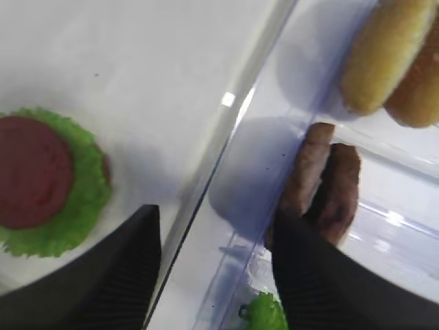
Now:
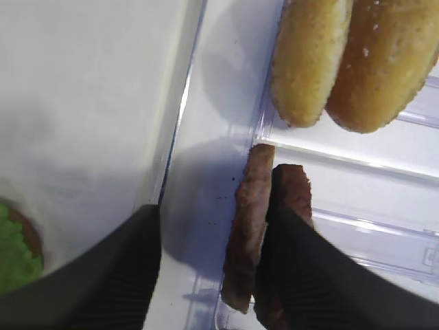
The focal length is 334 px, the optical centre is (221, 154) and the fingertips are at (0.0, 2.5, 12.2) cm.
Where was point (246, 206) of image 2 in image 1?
[306, 162]
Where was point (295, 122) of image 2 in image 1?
[357, 108]
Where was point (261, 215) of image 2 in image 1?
[318, 172]
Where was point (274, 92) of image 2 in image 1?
[344, 80]
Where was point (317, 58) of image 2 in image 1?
[395, 53]
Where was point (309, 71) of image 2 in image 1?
[384, 62]
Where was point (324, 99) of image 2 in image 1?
[392, 89]
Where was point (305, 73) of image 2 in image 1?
[381, 64]
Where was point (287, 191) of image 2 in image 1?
[340, 162]
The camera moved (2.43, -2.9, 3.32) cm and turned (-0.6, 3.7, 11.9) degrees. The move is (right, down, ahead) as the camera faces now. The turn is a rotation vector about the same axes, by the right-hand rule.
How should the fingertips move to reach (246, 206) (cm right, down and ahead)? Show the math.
In image 1: (306, 162)
Lens distortion: small
With the camera's turn undone = (306, 162) rotated by (0.6, -3.7, -11.9) degrees = (283, 143)
Disparity in y = 143 − 206 = -63 px
Pixels from centre = 143 − 154 = -11 px
Depth = (focal length × move down − pixels from centre × move ahead) / disparity = (334 × (-2.9) − (-11) × 3.32) / (-63) = (-968.6 − (-36.52)) / (-63) = -932.08 / (-63) = 14.8 cm
Right of the camera = (x − centre x) × depth / focal length = (246 − 221) × 14.8 / 334 = 1.1 cm
Down from the camera = (y − centre y) × depth / focal length = (206 − 154) × 14.8 / 334 = 2.3 cm
Offset = (right, down, depth) − fingertips = (1.1, 2.3, 14.8) − (0.0, 2.5, 12.2) = (1.1, -0.2, 2.6) cm
Between the fingers? no
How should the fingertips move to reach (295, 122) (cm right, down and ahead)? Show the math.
In image 1: (357, 108)
Lens distortion: small
With the camera's turn undone = (357, 108) rotated by (0.6, -3.7, -11.9) degrees = (320, 81)
Disparity in y = 81 − 122 = -41 px
Pixels from centre = 81 − 154 = -73 px
Depth = (focal length × move down − pixels from centre × move ahead) / disparity = (334 × (-2.9) − (-73) × 3.32) / (-41) = (-968.6 − (-242.36)) / (-41) = -726.24 / (-41) = 17.7 cm
Right of the camera = (x − centre x) × depth / focal length = (295 − 221) × 17.7 / 334 = 3.9 cm
Down from the camera = (y − centre y) × depth / focal length = (122 − 154) × 17.7 / 334 = -1.7 cm
Offset = (right, down, depth) − fingertips = (3.9, -1.7, 17.7) − (0.0, 2.5, 12.2) = (3.9, -4.2, 5.5) cm
Between the fingers? no
